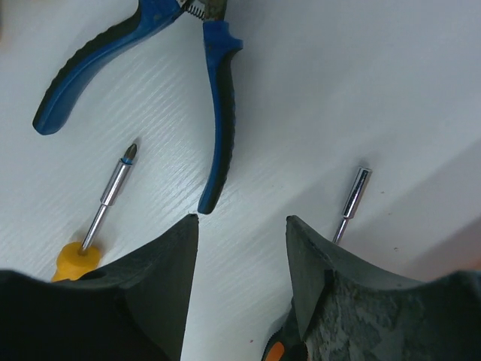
Q: Gust hitting the screwdriver near (79, 259) on its centre-facing side: would it move left or right in the photo?
A: left
Q: Treating the image as a 2D array with row 0 at the bottom, is the screwdriver near (79, 259) in a lower-numbered row than the blue pliers near (154, 15)?
A: yes
Q: Where should a text box go to avoid covering the blue pliers near (154, 15), left or right?
A: right
